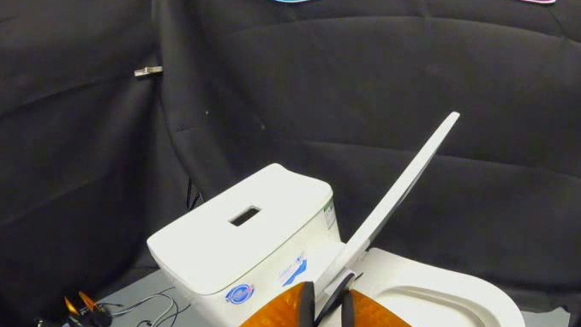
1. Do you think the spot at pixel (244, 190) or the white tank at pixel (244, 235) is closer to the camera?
The white tank at pixel (244, 235) is nearer the lens.
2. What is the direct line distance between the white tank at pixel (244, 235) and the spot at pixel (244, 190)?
I'd say 14.6cm.
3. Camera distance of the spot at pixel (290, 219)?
The camera is 47.2cm from the spot at pixel (290, 219).
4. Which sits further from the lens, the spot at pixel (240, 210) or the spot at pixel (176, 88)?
Looks like the spot at pixel (176, 88).
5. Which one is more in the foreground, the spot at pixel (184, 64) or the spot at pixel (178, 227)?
The spot at pixel (178, 227).
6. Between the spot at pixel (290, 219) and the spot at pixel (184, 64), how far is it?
Estimated: 89.5cm.
